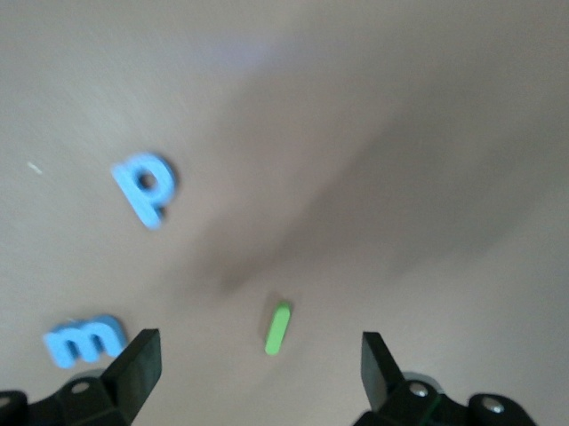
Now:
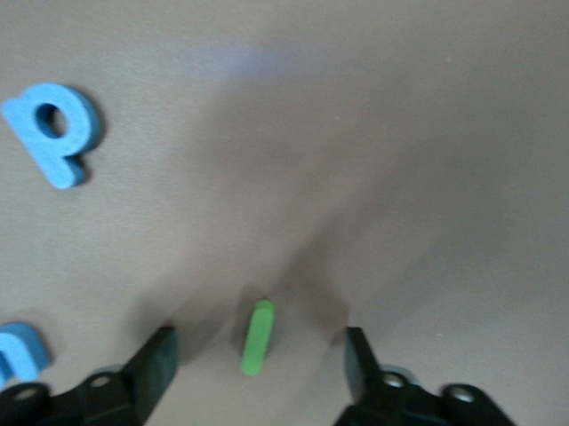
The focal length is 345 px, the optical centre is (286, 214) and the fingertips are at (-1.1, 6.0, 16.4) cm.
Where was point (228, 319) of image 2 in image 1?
[255, 315]
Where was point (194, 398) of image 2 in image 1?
[227, 370]
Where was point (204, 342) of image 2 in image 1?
[238, 331]
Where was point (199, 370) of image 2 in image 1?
[232, 350]
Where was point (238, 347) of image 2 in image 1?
[263, 335]
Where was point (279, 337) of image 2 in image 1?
[292, 327]
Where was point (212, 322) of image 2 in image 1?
[244, 317]
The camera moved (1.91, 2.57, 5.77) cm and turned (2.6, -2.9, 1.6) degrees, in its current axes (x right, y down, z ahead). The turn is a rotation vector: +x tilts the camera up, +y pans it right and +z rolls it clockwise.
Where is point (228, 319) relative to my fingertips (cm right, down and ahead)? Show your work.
Match in image 1: (255, 315)
Lens distortion: small
Corrected for the turn = (255, 315) rotated by (-2.6, 2.9, -1.6) degrees = (275, 332)
Parallax in x = 275 - 228 = 47 px
Pixels from centre = 275 - 286 = -11 px
Depth = (focal length * move right - pixels from centre * move ahead) / parallax = (345 * 1.91 - (-11) * 5.77) / 47 = (658.95 - (-63.47)) / 47 = 722.42 / 47 = 15.4 cm
Right of the camera = (x - centre x) * depth / focal length = (228 - 286) * 15.4 / 345 = -2.6 cm
Down from the camera = (y - centre y) * depth / focal length = (319 - 214) * 15.4 / 345 = 4.7 cm
Offset = (right, down, depth) - fingertips = (-2.6, 4.7, 15.4) - (-1.1, 6.0, 16.4) = (-1.5, -1.3, -1.0) cm
Between the fingers? maybe
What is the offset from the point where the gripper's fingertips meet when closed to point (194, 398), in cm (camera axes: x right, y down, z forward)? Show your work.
Match in image 1: (227, 370)
Lens distortion: small
Corrected for the turn = (227, 370) rotated by (-2.6, 2.9, -1.6) degrees = (248, 389)
Parallax in x = 248 - 194 = 54 px
Pixels from centre = 248 - 286 = -38 px
Depth = (focal length * move right - pixels from centre * move ahead) / parallax = (345 * 1.91 - (-38) * 5.77) / 54 = (658.95 - (-219.26)) / 54 = 878.21 / 54 = 16.3 cm
Right of the camera = (x - centre x) * depth / focal length = (194 - 286) * 16.3 / 345 = -4.3 cm
Down from the camera = (y - centre y) * depth / focal length = (398 - 214) * 16.3 / 345 = 8.7 cm
Offset = (right, down, depth) - fingertips = (-4.3, 8.7, 16.3) - (-1.1, 6.0, 16.4) = (-3.2, 2.7, -0.1) cm
Between the fingers? no
